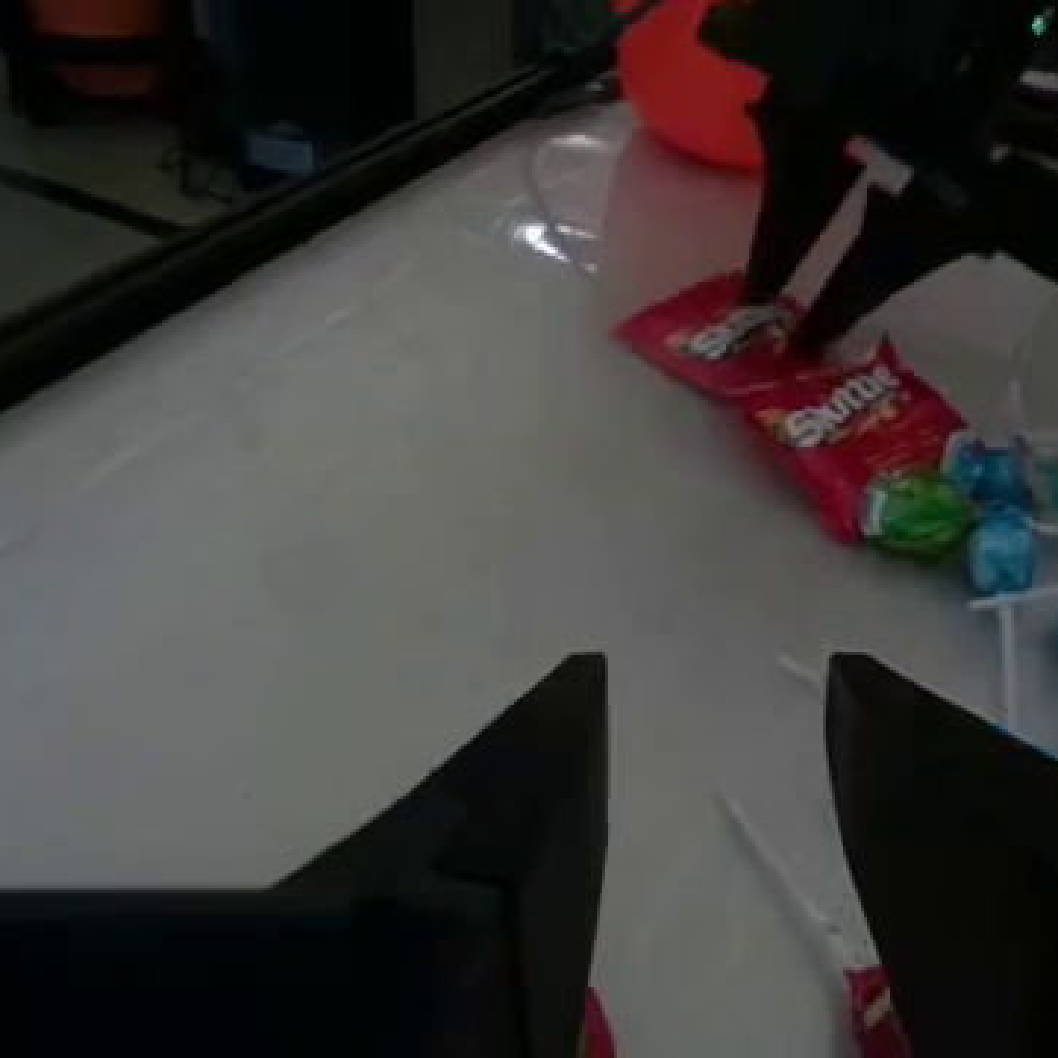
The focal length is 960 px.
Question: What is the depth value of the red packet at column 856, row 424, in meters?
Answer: It's about 0.324m away.

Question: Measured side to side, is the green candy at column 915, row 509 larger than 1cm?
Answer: yes

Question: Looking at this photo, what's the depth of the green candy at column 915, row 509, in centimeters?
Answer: Somewhere near 28.8cm.

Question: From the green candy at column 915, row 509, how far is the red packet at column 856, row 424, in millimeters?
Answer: Looks like 48mm.

